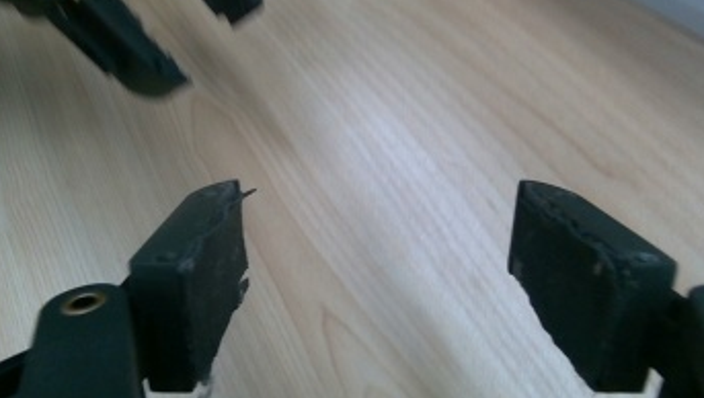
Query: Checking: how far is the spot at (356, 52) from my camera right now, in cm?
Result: About 22.4 cm
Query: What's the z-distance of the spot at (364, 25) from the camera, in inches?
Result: About 9.1 in
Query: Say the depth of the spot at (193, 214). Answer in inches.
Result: About 3.3 in
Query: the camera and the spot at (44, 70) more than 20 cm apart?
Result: Yep
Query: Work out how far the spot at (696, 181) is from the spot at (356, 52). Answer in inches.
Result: About 6.2 in
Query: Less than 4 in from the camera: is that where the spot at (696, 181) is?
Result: Nope
